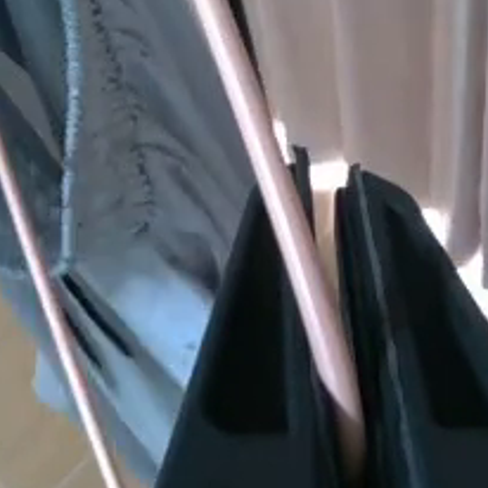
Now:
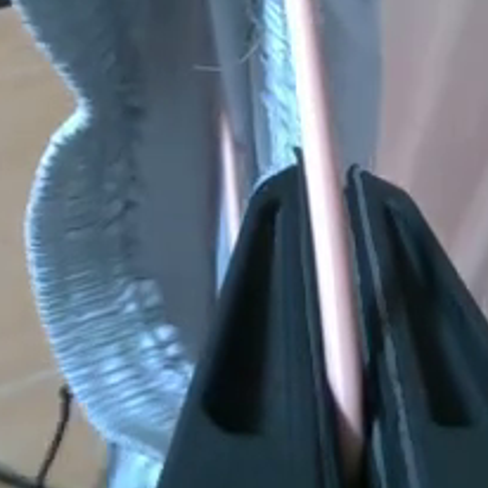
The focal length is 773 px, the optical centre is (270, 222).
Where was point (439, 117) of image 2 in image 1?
[358, 55]
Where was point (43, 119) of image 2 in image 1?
out of view
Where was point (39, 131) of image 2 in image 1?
out of view
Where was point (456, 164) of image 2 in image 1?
[394, 95]
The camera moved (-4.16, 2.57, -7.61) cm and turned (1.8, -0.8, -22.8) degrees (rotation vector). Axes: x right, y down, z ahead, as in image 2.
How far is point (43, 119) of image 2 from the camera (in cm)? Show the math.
In image 1: out of view, so can't triangulate
Estimated depth ≈ 167.1 cm
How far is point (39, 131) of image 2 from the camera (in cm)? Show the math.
In image 1: out of view, so can't triangulate
Estimated depth ≈ 164.6 cm
